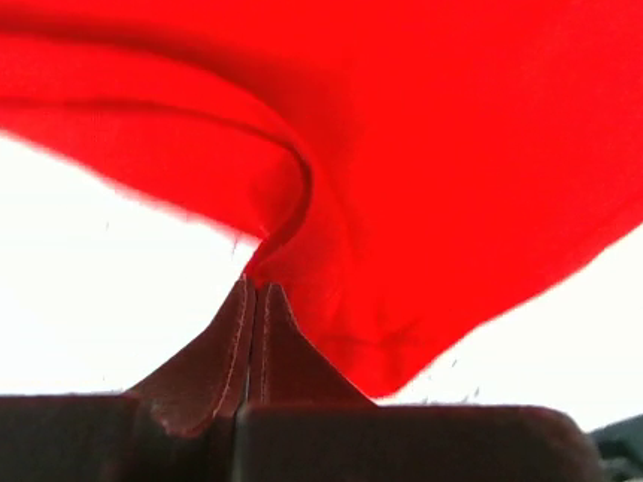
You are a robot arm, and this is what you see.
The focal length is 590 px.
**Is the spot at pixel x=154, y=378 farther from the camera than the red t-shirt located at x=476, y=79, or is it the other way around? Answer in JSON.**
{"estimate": "red t-shirt located at x=476, y=79"}

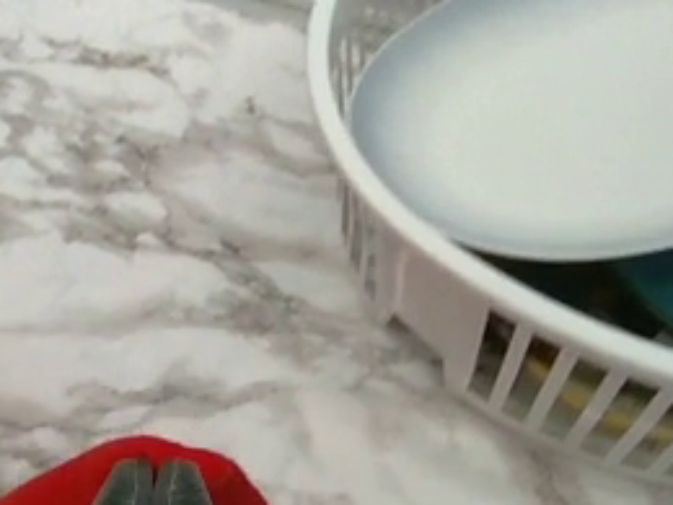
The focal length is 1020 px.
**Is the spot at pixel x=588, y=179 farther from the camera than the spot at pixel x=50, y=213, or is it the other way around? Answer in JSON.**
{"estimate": "spot at pixel x=50, y=213"}

